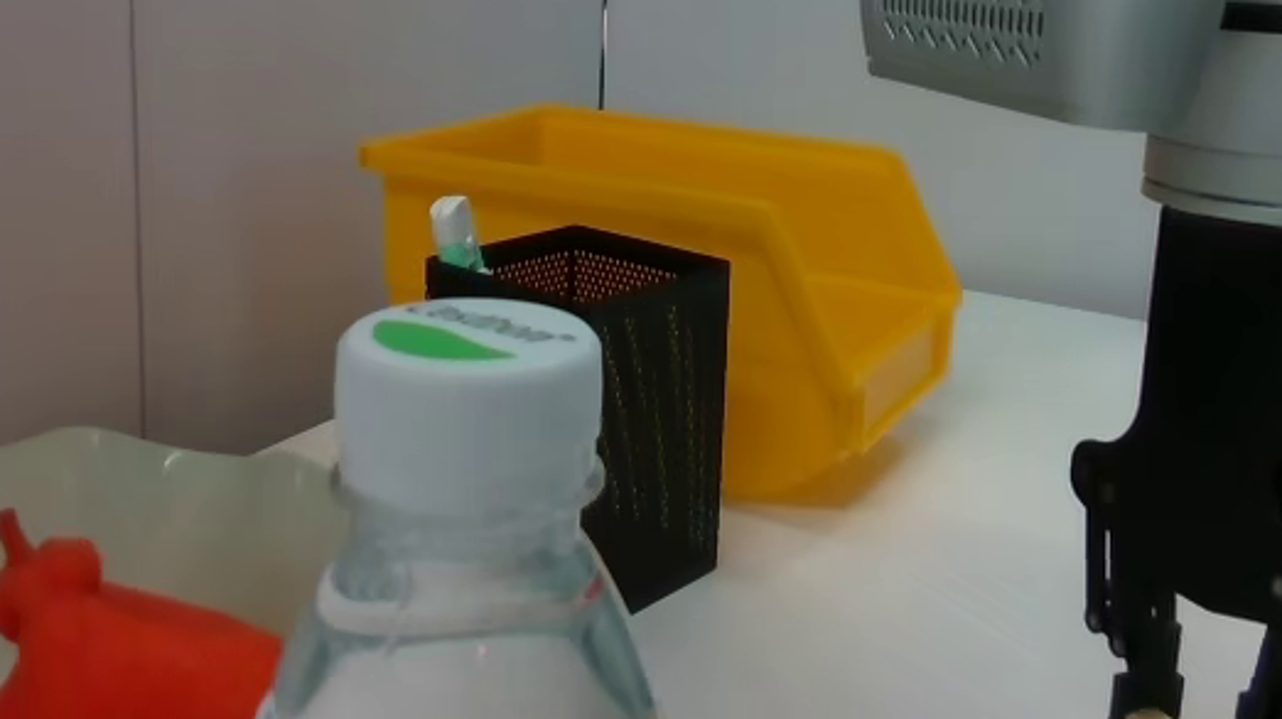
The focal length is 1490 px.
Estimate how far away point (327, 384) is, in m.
0.721
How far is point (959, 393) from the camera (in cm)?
69.8
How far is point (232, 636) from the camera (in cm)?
34.8
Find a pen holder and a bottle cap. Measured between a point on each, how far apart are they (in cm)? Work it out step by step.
Pen holder: at (654, 303), depth ~ 45.5 cm
Bottle cap: at (467, 401), depth ~ 16.7 cm
Gap in the image plane ~ 1.2 cm
Depth gap = 45.5 - 16.7 = 28.8 cm
Total distance = sqrt(gap in the image plane**2 + depth gap**2) = sqrt(1.2**2 + 28.8**2) = 28.8 cm
